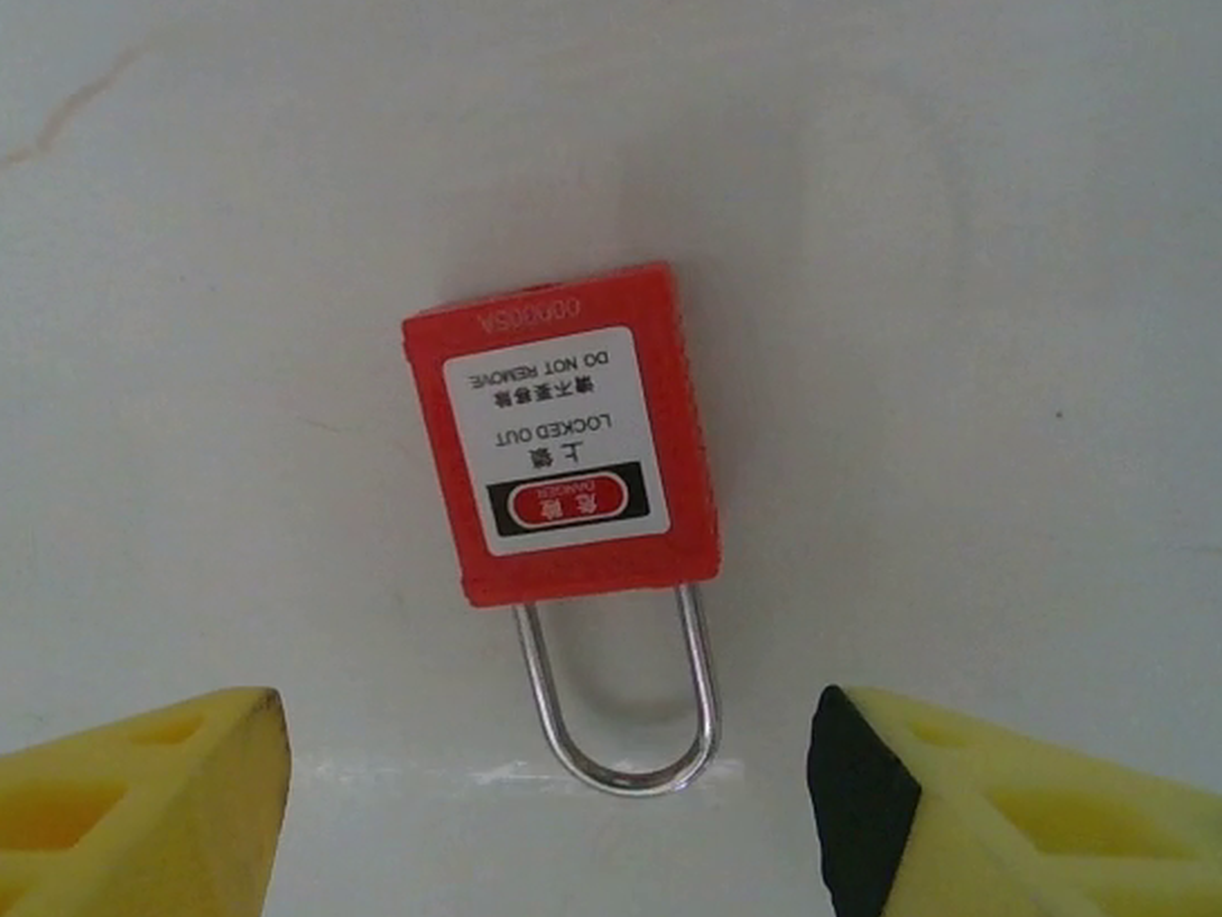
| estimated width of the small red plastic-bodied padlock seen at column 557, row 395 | 3.8 centimetres |
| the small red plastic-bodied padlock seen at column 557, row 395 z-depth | 12.3 centimetres |
